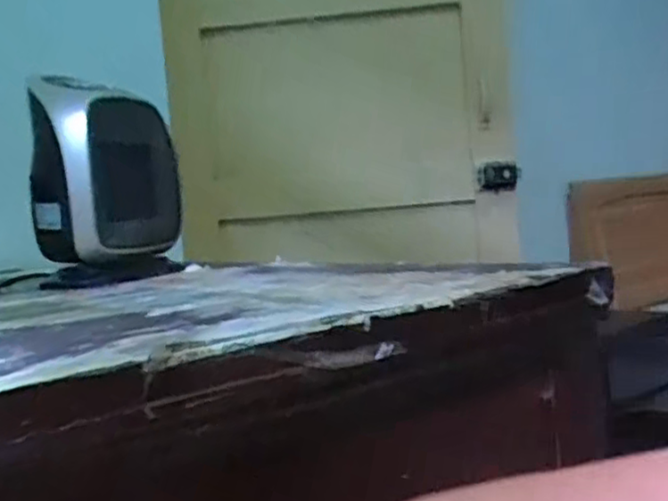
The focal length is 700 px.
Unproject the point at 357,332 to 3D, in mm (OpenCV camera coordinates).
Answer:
(13, 46, 394)

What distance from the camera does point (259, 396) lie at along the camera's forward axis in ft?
1.184

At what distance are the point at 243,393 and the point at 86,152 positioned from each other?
0.595 metres

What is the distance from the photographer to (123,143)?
931 mm

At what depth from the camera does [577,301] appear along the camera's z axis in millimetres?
510

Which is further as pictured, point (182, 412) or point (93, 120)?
point (93, 120)

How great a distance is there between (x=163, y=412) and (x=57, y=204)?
0.620 metres

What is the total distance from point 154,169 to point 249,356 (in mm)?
676

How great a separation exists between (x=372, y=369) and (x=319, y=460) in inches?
2.28

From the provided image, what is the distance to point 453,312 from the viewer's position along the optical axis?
1.429 ft

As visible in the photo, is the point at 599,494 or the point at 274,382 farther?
the point at 274,382

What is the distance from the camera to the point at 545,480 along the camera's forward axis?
1.000ft

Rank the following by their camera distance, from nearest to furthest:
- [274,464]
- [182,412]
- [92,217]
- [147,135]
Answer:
[182,412], [274,464], [92,217], [147,135]

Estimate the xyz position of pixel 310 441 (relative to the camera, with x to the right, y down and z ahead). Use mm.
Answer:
(-13, 105, 386)

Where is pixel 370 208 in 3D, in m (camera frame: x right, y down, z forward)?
(0.097, -0.112, 1.852)

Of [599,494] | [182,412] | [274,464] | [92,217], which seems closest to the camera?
[599,494]

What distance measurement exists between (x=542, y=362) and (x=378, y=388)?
0.165m

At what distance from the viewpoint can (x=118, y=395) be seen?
0.316 m

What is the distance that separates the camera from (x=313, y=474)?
0.390 metres

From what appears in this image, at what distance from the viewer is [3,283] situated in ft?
3.207

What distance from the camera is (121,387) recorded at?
0.317 metres

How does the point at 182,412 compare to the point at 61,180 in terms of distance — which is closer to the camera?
the point at 182,412

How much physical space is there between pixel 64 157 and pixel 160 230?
0.617ft
